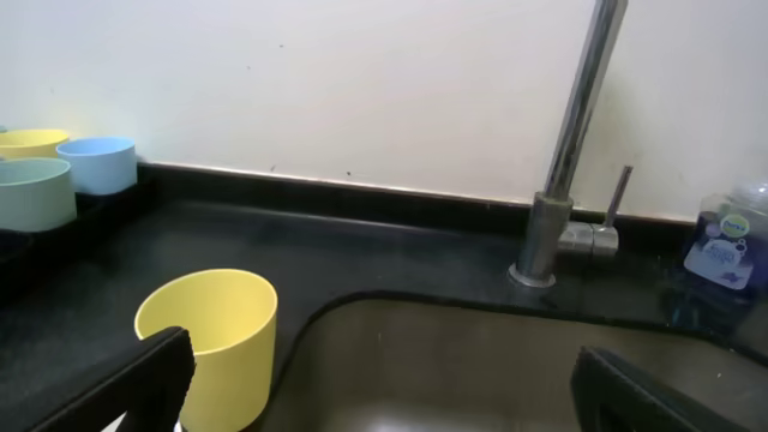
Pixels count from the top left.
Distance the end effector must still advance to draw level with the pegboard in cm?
I don't see the pegboard anywhere in the frame.
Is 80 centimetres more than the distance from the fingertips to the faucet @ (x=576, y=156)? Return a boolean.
true
